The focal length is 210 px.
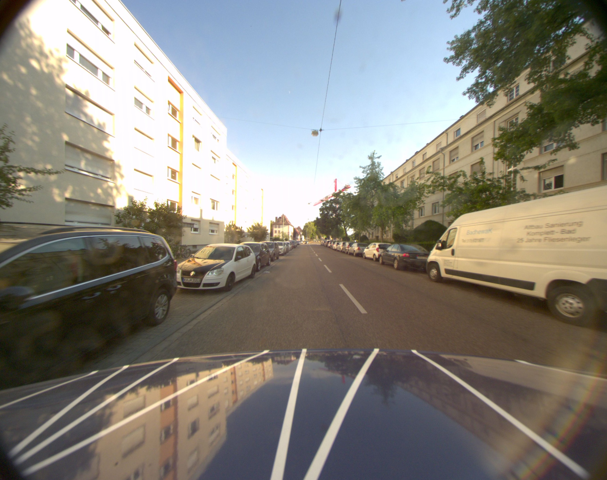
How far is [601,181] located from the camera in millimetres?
13177

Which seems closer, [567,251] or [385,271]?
[567,251]

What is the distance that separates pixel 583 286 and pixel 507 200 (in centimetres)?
1080

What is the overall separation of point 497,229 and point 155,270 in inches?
308

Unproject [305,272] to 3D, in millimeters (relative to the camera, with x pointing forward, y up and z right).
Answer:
(11020, -1580, 50)

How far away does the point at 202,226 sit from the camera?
22.7 metres

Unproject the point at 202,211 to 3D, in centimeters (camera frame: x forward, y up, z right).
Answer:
(2250, 320, -1082)

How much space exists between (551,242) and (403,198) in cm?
2272

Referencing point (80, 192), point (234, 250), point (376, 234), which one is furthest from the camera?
point (376, 234)

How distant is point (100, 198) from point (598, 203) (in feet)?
61.3

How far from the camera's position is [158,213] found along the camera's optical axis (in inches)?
516

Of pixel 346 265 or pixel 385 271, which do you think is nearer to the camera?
pixel 385 271

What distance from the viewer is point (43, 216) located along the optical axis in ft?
31.6

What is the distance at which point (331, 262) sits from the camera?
15.8 meters

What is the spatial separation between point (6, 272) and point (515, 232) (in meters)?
8.09

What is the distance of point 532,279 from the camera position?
176 inches

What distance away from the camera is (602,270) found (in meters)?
3.42

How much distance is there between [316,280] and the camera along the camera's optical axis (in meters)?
8.90

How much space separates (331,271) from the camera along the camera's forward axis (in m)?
11.2

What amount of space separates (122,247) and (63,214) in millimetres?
11586

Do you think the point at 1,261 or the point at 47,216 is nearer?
the point at 1,261

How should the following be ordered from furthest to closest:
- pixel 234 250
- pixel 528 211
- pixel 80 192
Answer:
pixel 80 192
pixel 234 250
pixel 528 211

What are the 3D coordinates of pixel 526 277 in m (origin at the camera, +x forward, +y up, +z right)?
(4.58, -0.76, 4.77)
